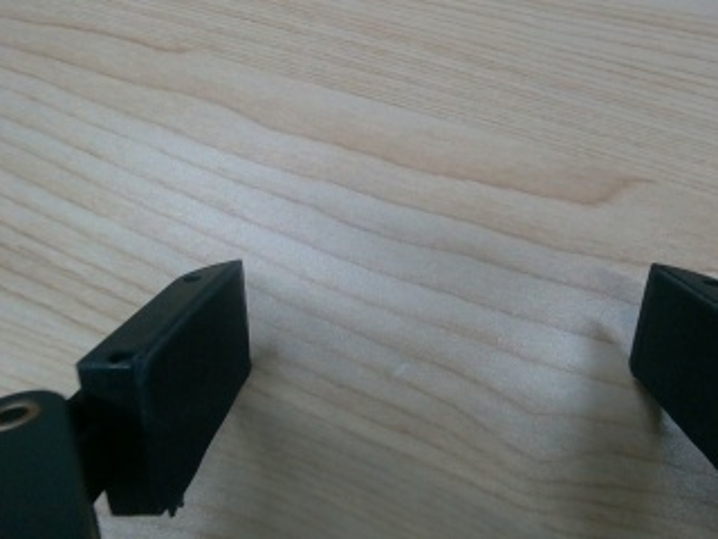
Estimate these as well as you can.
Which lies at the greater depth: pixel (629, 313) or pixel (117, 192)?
pixel (117, 192)
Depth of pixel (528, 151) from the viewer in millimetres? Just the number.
123
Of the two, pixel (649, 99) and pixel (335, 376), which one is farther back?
pixel (649, 99)
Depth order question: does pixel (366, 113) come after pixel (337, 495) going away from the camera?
yes
